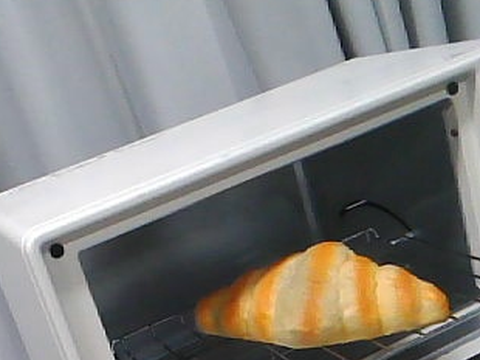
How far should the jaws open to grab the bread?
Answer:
Approx. 2.4 inches.
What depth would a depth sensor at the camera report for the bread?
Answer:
Approx. 17.9 inches.
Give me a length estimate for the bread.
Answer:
Approx. 5.9 inches.
